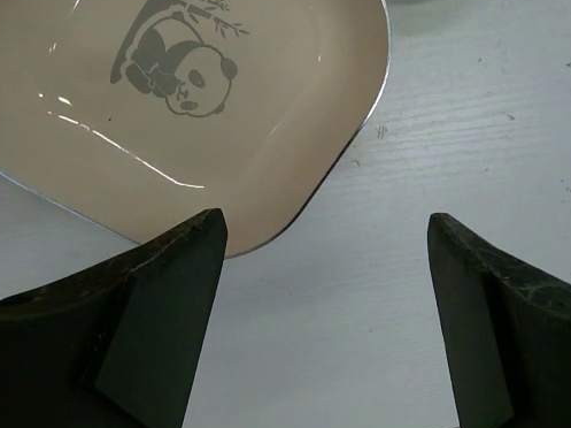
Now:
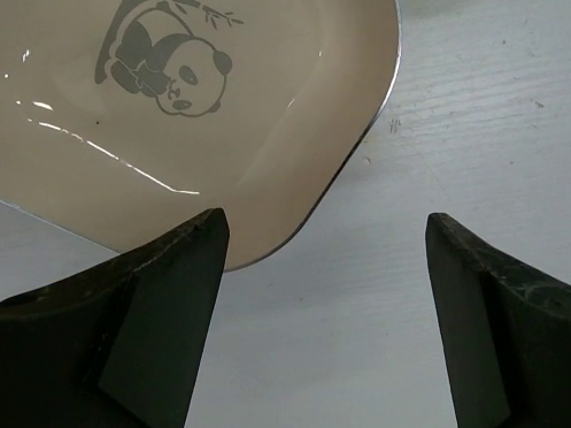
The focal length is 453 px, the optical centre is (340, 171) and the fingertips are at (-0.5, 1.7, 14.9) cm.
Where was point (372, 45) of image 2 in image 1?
[365, 56]
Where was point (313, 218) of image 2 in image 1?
[304, 213]
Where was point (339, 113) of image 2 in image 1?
[333, 116]
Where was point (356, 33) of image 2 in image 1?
[350, 46]
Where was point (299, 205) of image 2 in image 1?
[292, 200]
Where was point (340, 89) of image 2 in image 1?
[334, 95]
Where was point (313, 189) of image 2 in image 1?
[305, 186]
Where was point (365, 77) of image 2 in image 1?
[357, 84]
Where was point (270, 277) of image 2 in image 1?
[263, 271]
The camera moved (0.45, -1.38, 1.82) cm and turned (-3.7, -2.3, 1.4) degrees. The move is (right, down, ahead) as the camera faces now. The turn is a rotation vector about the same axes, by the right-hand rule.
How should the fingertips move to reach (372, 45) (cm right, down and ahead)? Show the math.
Match in image 1: (365, 56)
Lens distortion: small
Without the rotation = (365, 56) rotated by (3.7, 2.3, -1.4) degrees = (381, 23)
Shift in y = 23 - 45 = -22 px
Pixels from centre = 23 - 171 = -148 px
Depth = (focal length × move down - pixels from centre × move ahead) / shift = (453 × (-1.38) - (-148) × 1.82) / (-22) = (-625.14 - (-269.36)) / (-22) = -355.78 / (-22) = 16.2 cm
Right of the camera = (x - centre x) × depth / focal length = (372 - 340) × 16.2 / 453 = 1.1 cm
Down from the camera = (y - centre y) × depth / focal length = (45 - 171) × 16.2 / 453 = -4.5 cm
Offset = (right, down, depth) - fingertips = (1.1, -4.5, 16.2) - (-0.5, 1.7, 14.9) = (1.6, -6.2, 1.3) cm
Between the fingers? no
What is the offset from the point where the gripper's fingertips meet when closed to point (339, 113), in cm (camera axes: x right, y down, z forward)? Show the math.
Match in image 1: (333, 116)
Lens distortion: small
Without the rotation = (333, 116) rotated by (3.7, 2.3, -1.4) degrees = (349, 86)
Shift in y = 86 - 113 = -27 px
Pixels from centre = 86 - 171 = -85 px
Depth = (focal length × move down - pixels from centre × move ahead) / shift = (453 × (-1.38) - (-85) × 1.82) / (-27) = (-625.14 - (-154.7)) / (-27) = -470.44 / (-27) = 17.4 cm
Right of the camera = (x - centre x) × depth / focal length = (339 - 340) × 17.4 / 453 = 0.0 cm
Down from the camera = (y - centre y) × depth / focal length = (113 - 171) × 17.4 / 453 = -2.2 cm
Offset = (right, down, depth) - fingertips = (0.0, -2.2, 17.4) - (-0.5, 1.7, 14.9) = (0.5, -3.9, 2.5) cm
Between the fingers? no
